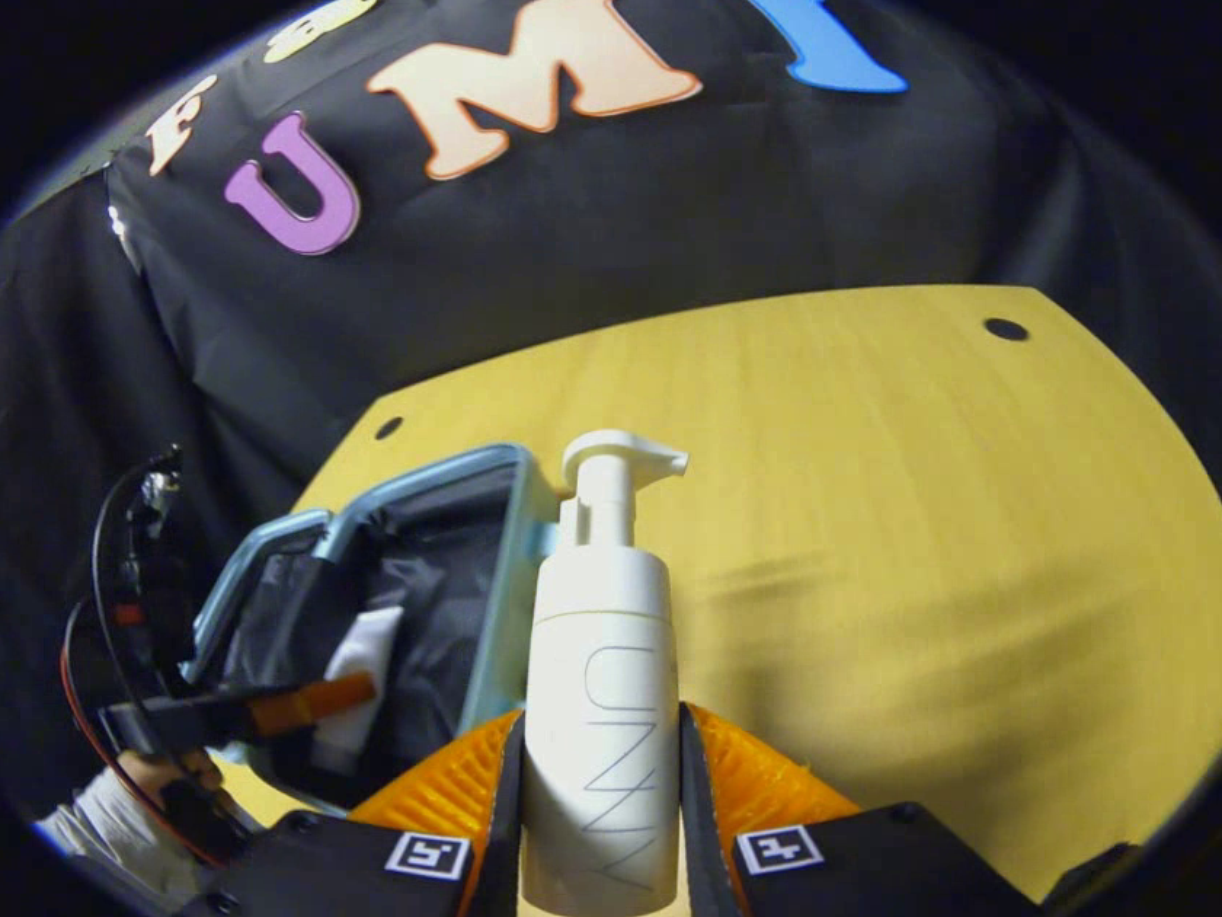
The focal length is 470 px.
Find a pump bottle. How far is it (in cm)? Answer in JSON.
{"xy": [598, 679], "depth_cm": 11.6}
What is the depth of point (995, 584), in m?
0.219
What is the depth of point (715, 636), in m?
0.285
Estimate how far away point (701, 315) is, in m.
0.580
